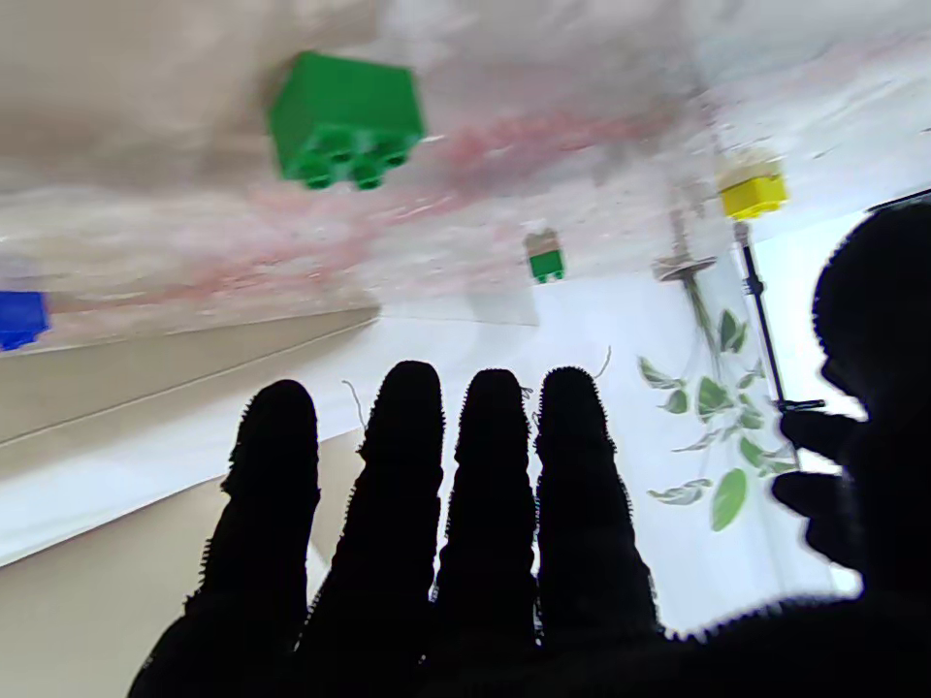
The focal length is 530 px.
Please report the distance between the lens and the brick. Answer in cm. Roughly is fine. 13 centimeters
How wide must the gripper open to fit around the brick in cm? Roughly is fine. 4 centimeters
